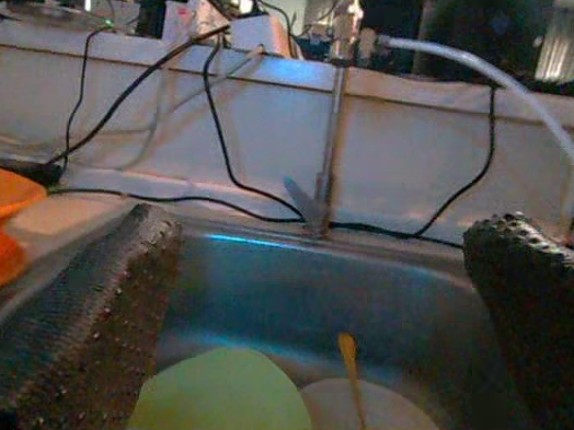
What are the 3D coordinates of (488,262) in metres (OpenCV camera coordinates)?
(0.043, 0.010, 0.093)

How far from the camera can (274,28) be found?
56.5 cm

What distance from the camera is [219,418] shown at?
445 mm

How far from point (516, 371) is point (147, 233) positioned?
7.4 cm

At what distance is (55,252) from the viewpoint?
1.523 ft

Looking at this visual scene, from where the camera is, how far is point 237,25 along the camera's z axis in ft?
1.887

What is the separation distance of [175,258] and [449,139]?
583 millimetres

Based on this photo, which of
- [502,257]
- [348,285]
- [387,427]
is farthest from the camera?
[348,285]

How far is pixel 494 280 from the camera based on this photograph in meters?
0.090

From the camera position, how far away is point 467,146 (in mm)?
606

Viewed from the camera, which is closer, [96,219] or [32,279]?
[32,279]

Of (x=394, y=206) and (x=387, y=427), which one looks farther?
(x=394, y=206)

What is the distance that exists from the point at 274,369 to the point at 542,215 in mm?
433

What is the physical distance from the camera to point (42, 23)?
23.89 inches

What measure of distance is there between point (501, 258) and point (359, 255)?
497 millimetres

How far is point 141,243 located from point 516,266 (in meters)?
0.071

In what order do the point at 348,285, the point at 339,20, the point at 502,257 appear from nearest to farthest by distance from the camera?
1. the point at 502,257
2. the point at 339,20
3. the point at 348,285

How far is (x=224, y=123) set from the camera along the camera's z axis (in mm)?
634

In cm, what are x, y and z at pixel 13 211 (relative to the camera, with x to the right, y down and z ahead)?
(-24.0, -0.3, 38.8)

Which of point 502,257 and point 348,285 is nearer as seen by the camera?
point 502,257

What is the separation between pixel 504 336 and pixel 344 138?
55.4cm

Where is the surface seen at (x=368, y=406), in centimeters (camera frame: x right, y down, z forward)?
(9.3, 21.9, 50.7)

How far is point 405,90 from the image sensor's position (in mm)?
585
